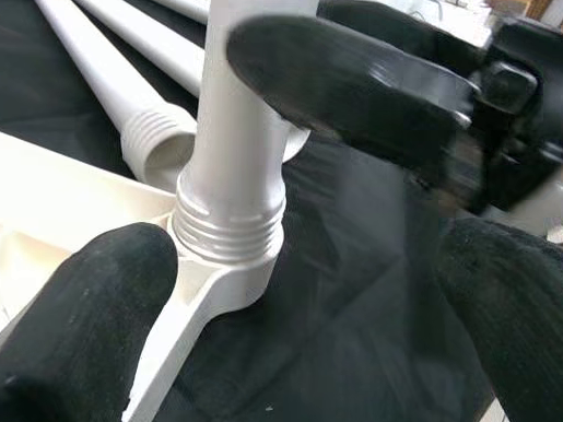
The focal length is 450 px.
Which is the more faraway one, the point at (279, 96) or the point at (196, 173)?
The point at (196, 173).
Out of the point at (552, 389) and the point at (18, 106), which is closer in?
Going with the point at (552, 389).
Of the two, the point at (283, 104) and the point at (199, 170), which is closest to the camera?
The point at (283, 104) is in front.
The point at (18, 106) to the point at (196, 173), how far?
Roughly 8.8 inches in a straight line.
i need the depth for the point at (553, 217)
About 5.2 inches from the camera.
